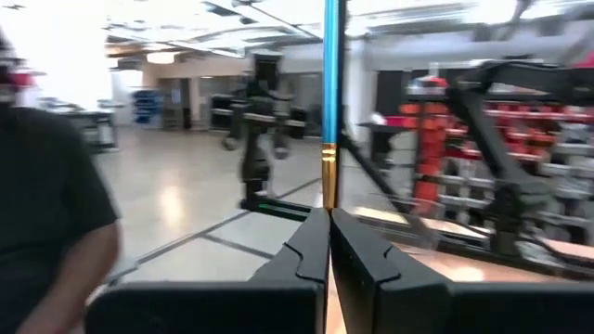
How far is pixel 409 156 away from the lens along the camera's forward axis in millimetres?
2642

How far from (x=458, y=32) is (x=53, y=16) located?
19.720 feet

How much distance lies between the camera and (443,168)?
229.0 cm

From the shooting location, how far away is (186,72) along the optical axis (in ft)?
18.30

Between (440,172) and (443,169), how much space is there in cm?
4.9

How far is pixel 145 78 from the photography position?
5.52 metres

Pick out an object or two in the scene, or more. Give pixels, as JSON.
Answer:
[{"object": "gold ferrule", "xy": [327, 176]}, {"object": "blue-handled brush", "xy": [331, 74]}]

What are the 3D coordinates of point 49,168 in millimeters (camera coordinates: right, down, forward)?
(-468, 0, 556)

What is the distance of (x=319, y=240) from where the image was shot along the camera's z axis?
0.255ft

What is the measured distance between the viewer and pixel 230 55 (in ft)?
18.16

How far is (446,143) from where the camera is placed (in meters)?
2.33

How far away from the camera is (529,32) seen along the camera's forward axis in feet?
12.72

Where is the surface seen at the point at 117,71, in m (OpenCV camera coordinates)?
(-3.209, -1.709, 5.251)

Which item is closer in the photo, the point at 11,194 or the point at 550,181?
the point at 11,194

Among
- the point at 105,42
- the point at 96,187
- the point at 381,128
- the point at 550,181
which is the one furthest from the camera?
the point at 105,42

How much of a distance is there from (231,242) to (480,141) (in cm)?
221.3

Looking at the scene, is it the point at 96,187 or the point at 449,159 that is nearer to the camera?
the point at 96,187

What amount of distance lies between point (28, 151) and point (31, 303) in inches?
10.83
